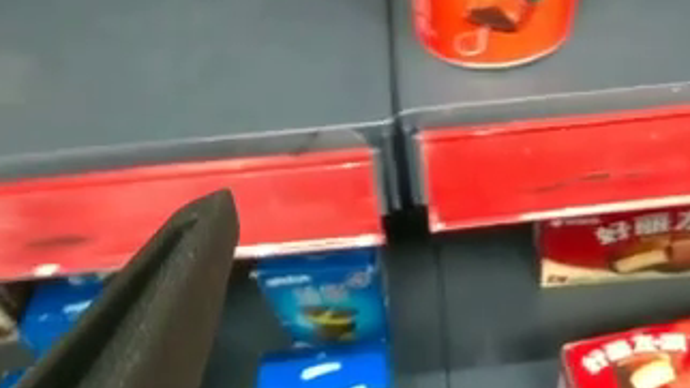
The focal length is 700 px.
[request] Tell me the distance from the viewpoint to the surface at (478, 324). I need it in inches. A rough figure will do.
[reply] 26 inches
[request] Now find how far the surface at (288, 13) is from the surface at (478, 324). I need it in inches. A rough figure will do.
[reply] 16 inches
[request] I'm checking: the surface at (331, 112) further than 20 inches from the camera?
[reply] nope
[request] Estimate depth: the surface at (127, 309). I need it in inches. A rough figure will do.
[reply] 4 inches
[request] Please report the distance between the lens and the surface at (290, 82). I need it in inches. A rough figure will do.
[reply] 12 inches
